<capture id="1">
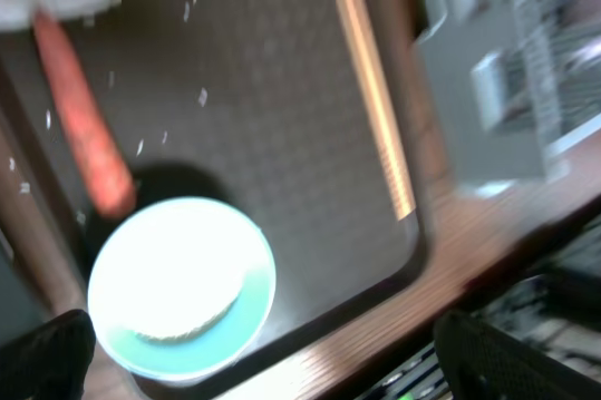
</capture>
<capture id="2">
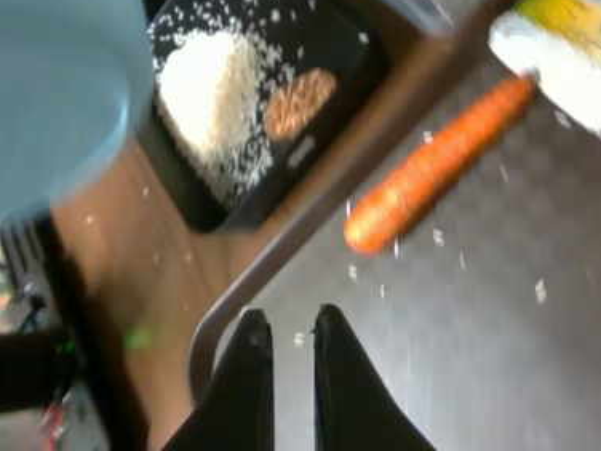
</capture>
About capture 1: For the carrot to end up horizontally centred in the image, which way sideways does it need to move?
right

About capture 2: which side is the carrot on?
right

